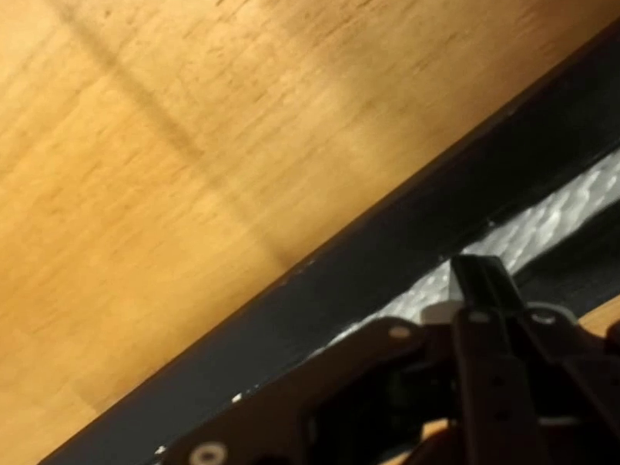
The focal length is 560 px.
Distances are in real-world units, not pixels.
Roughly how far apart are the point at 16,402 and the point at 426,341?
0.275 meters

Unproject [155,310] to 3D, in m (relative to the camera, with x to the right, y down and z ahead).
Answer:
(-0.071, 0.037, 0.276)

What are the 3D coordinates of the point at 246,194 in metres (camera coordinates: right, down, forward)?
(-0.026, -0.016, 0.243)

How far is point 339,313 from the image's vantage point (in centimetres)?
18.8

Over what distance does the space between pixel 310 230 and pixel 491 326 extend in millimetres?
130

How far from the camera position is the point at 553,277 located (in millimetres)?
168

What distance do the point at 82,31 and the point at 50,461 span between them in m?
0.173

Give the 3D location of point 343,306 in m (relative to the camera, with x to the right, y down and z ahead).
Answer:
(0.011, 0.024, 0.187)

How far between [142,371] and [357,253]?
0.163 m

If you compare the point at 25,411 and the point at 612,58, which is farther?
the point at 25,411

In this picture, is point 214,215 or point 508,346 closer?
point 508,346

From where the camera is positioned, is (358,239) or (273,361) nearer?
(358,239)

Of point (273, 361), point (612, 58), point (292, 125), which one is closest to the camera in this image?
point (612, 58)

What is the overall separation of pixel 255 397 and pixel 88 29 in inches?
7.27

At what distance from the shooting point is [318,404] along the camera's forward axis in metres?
0.097

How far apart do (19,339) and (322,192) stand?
0.178 metres

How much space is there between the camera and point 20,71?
24.4 cm

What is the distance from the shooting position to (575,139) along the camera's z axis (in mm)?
151

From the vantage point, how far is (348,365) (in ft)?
0.353

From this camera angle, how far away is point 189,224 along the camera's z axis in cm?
25.4

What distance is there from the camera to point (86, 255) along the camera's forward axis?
27.3 centimetres

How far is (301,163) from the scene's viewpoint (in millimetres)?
232

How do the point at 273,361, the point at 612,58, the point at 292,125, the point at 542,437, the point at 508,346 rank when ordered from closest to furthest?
1. the point at 542,437
2. the point at 508,346
3. the point at 612,58
4. the point at 273,361
5. the point at 292,125
